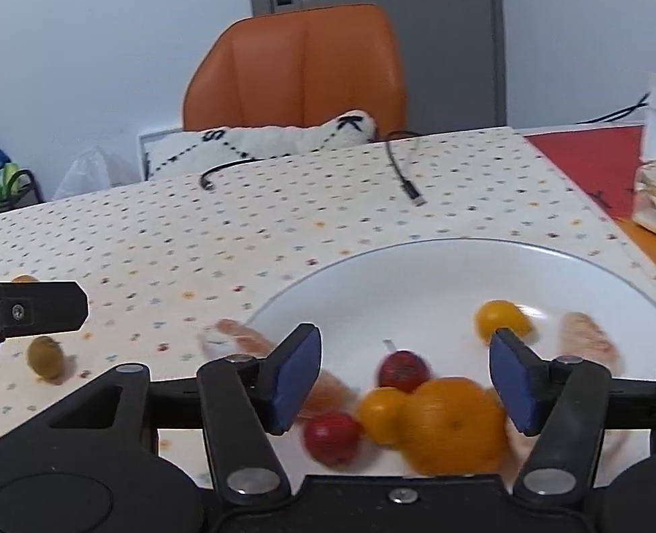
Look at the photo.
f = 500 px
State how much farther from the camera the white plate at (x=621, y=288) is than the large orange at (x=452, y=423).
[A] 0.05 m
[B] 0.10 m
[A]
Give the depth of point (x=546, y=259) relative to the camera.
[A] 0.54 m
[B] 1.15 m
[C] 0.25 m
[C]
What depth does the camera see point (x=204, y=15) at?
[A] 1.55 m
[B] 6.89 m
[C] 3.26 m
[A]
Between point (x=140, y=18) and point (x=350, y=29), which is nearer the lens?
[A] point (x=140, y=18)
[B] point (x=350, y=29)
[B]
